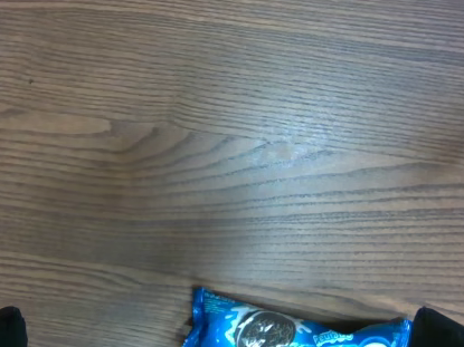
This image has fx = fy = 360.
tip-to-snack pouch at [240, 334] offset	right: 23mm, then down: 145mm, then forward: 136mm
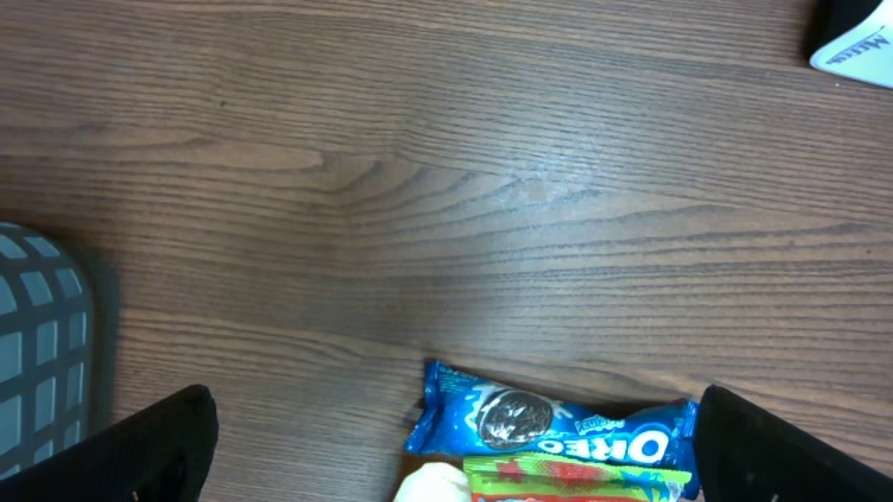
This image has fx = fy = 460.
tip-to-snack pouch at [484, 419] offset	right: 22mm, then down: 142mm, then forward: 133mm
